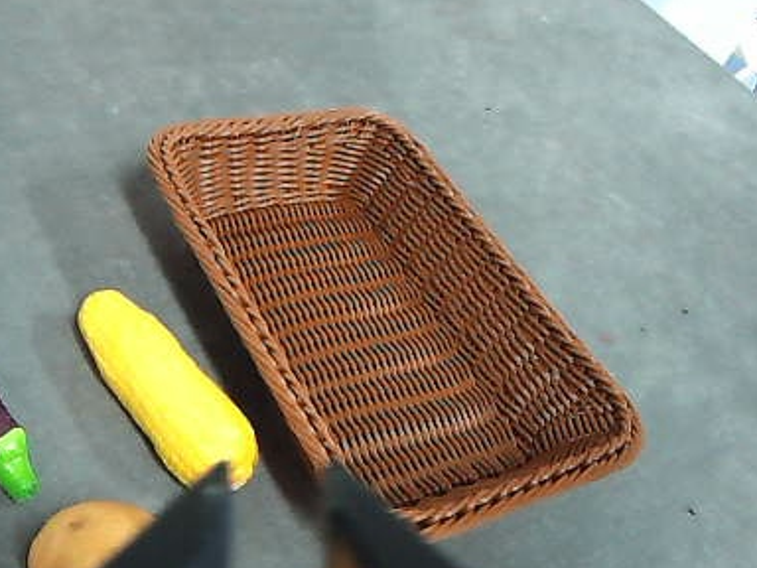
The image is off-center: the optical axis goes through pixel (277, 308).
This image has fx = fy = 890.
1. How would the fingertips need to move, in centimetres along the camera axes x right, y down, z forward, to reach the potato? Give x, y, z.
(-7.7, 7.0, 23.1)
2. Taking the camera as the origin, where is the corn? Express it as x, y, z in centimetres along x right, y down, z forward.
(-5.5, 4.0, 44.6)
